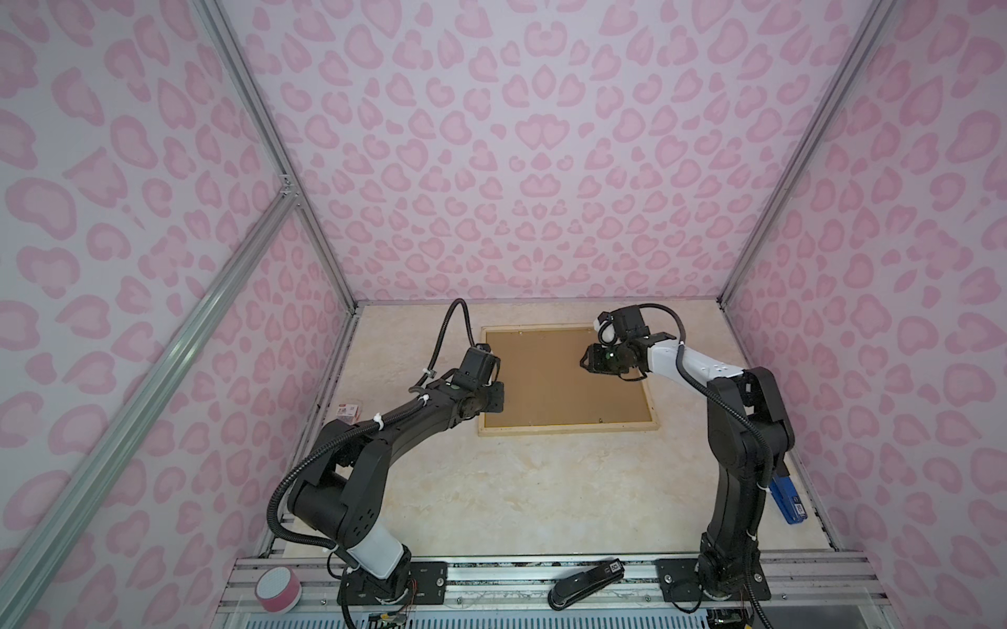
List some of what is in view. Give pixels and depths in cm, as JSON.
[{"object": "pink white tape roll", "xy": [278, 590], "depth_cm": 69.3}, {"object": "black stapler", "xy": [567, 590], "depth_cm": 68.9}, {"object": "aluminium mounting rail", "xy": [265, 590], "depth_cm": 69.4}]
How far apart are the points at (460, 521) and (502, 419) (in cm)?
24.2
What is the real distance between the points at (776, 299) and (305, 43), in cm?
122.1
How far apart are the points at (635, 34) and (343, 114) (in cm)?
61.6
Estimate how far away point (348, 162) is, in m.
0.93
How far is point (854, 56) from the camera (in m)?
0.75
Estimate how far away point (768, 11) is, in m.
0.72
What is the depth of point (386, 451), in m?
0.47
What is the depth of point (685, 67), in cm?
79.5
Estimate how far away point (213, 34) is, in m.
0.70
